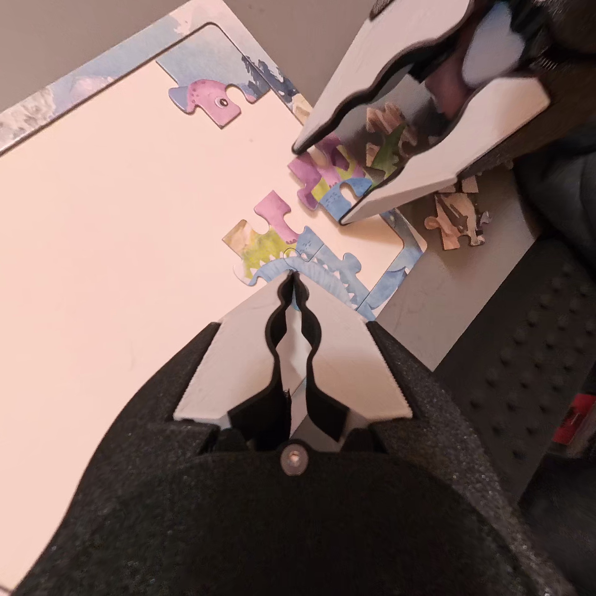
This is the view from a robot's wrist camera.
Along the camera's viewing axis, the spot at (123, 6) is 5.3 inches out.
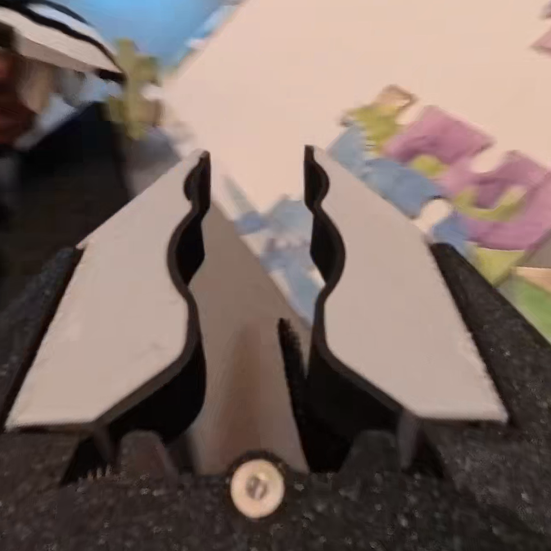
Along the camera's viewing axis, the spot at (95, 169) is 12.3 inches out.
